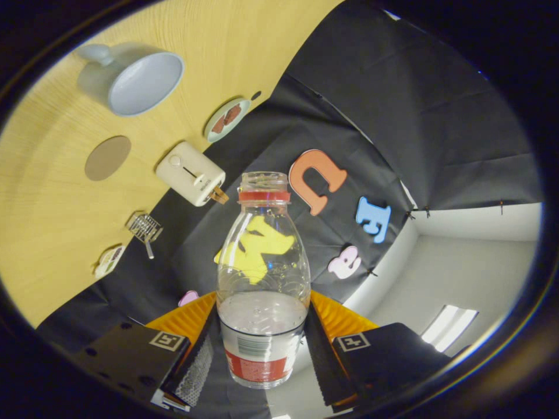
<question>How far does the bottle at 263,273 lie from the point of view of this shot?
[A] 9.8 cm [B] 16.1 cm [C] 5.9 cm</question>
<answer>A</answer>
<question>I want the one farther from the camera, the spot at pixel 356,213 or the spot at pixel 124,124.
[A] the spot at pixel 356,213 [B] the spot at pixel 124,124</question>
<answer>A</answer>
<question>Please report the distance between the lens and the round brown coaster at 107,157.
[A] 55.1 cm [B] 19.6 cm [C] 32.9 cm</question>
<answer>B</answer>
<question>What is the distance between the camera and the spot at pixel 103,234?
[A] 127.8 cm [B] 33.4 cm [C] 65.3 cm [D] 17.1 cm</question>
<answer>B</answer>
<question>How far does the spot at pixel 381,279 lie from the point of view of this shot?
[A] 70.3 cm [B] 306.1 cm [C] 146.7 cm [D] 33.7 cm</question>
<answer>C</answer>
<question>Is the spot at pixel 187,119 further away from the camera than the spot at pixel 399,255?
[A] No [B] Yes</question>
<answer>A</answer>
